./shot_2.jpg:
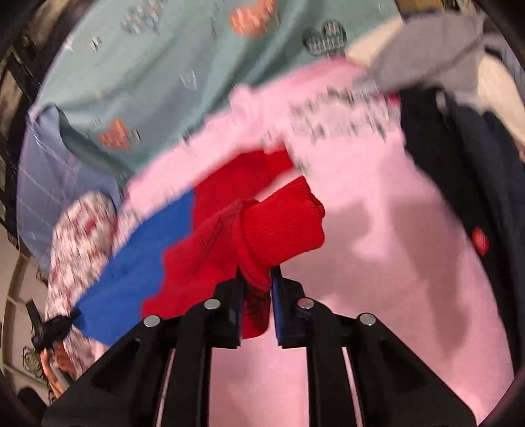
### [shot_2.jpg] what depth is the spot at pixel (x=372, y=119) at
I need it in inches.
11.1 inches

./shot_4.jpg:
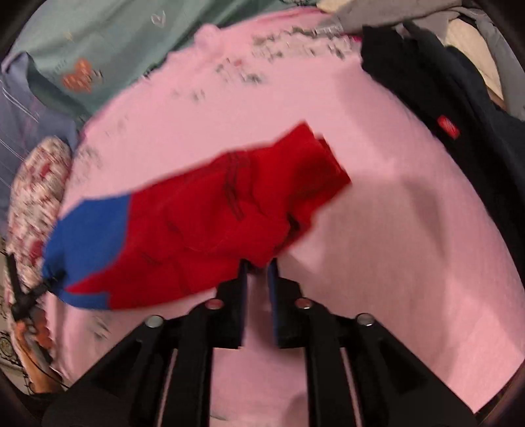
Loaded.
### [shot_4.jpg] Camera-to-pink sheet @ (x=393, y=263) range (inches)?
4.3 inches

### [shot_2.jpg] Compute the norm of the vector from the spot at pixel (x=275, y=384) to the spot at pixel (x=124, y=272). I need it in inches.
14.4 inches

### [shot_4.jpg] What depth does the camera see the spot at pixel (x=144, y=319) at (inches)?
6.0 inches

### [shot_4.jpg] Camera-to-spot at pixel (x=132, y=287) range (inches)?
6.1 inches

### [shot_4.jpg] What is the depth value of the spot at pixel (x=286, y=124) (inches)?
7.9 inches

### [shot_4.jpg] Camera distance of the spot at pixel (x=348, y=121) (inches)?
6.9 inches

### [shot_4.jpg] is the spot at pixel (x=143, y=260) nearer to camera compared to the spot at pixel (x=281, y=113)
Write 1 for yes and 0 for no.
1

